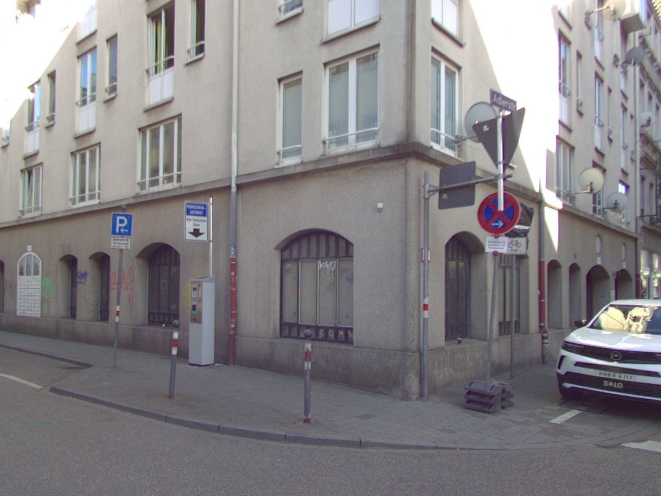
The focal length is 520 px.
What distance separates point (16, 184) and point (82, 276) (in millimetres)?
5366

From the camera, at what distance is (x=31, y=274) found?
15.1 metres

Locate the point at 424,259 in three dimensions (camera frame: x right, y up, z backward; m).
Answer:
(1.37, -0.18, -7.89)

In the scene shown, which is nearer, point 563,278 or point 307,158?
point 307,158

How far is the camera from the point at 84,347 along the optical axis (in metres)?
12.7

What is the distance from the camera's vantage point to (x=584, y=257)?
14.9m

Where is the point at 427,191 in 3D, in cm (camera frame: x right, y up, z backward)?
(141, 81, -794)

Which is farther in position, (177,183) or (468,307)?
(177,183)

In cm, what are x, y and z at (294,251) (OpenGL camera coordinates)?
(-66, -7, -934)

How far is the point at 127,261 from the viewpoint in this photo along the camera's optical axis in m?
12.2

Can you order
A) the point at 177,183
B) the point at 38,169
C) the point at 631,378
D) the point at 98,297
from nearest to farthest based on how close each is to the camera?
the point at 631,378 < the point at 177,183 < the point at 98,297 < the point at 38,169

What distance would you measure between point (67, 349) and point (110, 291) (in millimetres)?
1854

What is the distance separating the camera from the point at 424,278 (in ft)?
25.9

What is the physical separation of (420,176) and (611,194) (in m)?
12.1

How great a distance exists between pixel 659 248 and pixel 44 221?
24150 mm

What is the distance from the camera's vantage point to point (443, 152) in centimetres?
834

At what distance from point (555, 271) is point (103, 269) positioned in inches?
460

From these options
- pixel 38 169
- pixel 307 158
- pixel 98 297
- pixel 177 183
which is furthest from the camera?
pixel 38 169

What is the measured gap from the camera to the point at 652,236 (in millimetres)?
22457

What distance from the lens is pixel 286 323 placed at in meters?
9.27

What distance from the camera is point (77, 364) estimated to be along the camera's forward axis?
1043 centimetres

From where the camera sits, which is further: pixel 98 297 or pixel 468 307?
pixel 98 297

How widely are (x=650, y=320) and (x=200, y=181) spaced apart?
813cm
